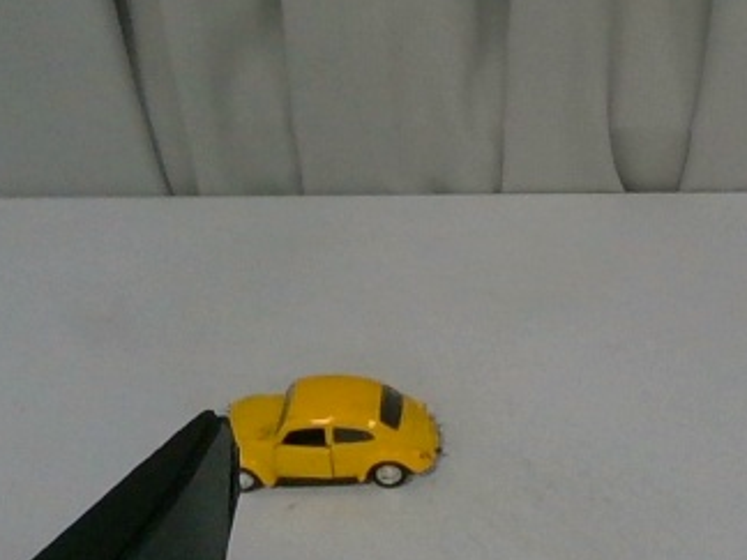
Q: Should the hand be moved left or right to match up with the toy located at (x=340, y=429)?
1) left
2) right
A: 1
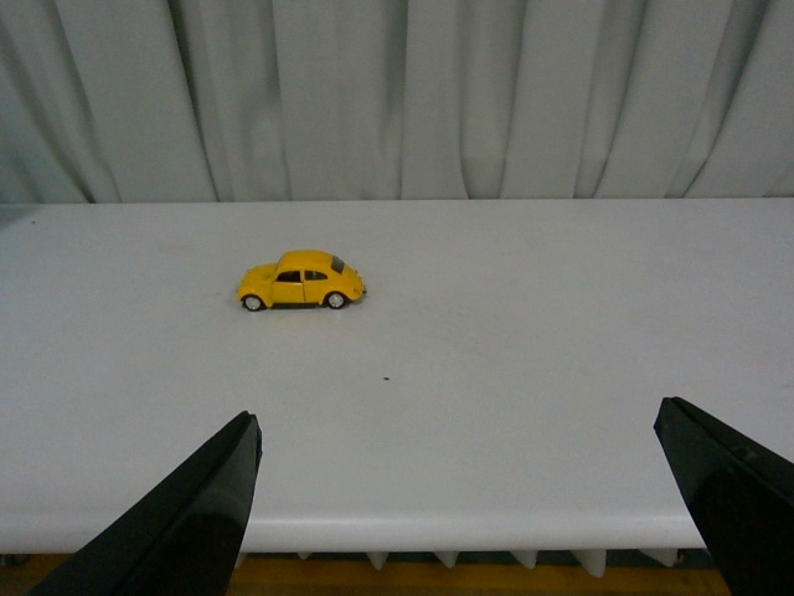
Q: Should the hand be moved left or right to match up with the toy located at (x=307, y=276)?
1) right
2) left
A: 2
